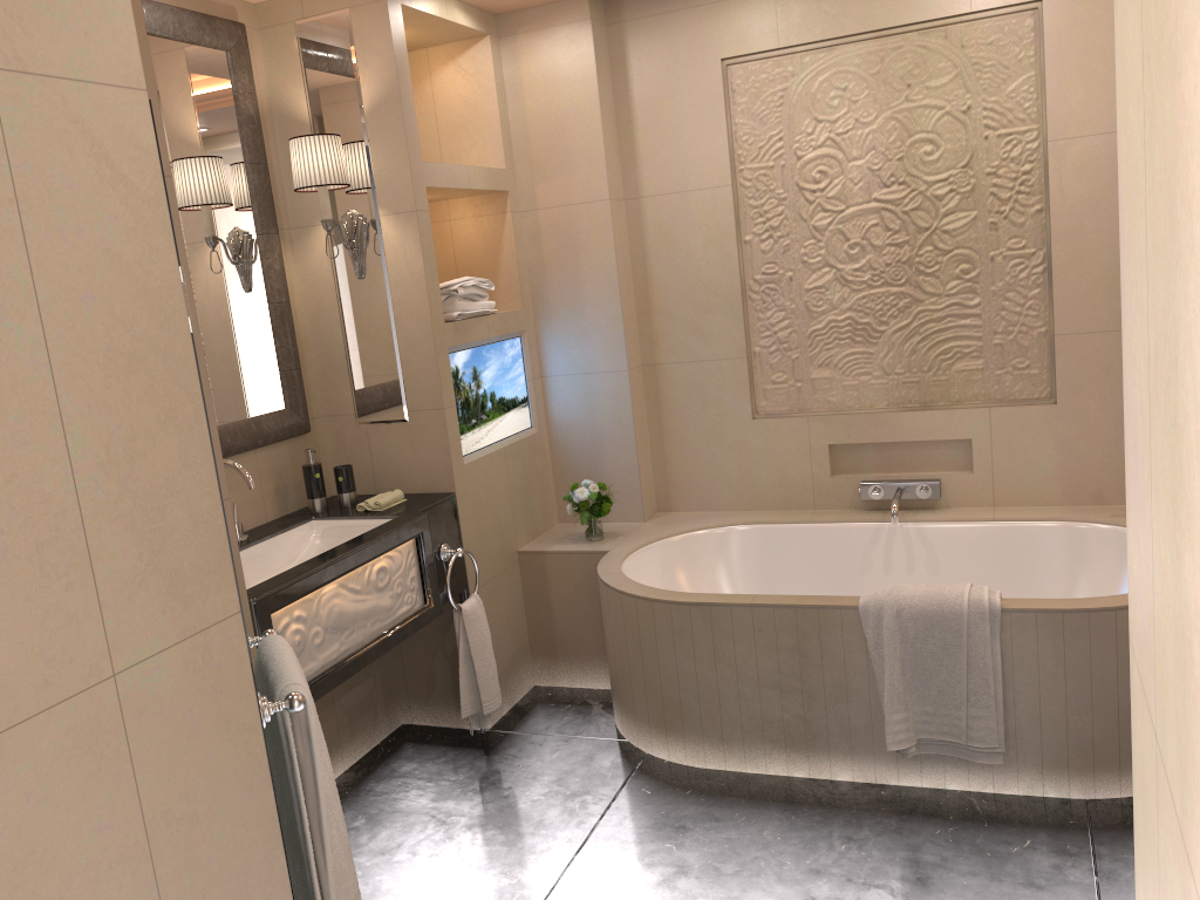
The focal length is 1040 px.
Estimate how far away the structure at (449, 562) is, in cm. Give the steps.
Edge pixels: (442, 543), (459, 609)
True span ~ 22.2 cm
Apparent span = sqrt((459 - 442)**2 + (609 - 543)**2) = 68 px
Distance = focal length * true span / apparent span = 1040 * 22.2 / 68 = 339.5 cm
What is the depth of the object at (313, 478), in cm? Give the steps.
Edge pixels: (309, 449), (320, 515)
True span ~ 22.0 cm
Apparent span = sqrt((320 - 309)**2 + (515 - 449)**2) = 67 px
Distance = focal length * true span / apparent span = 1040 * 22.0 / 67 = 341.5 cm
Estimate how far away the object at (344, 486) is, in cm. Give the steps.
Edge pixels: (343, 464), (349, 508)
True span ~ 14.5 cm
Apparent span = sqrt((349 - 343)**2 + (508 - 464)**2) = 44 px
Distance = focal length * true span / apparent span = 1040 * 14.5 / 44 = 342.7 cm
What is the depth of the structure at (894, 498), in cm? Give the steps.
Edge pixels: (860, 498), (940, 495)
True span ~ 28.5 cm
Apparent span = sqrt((940 - 860)**2 + (498 - 495)**2) = 80 px
Distance = focal length * true span / apparent span = 1040 * 28.5 / 80 = 370.5 cm
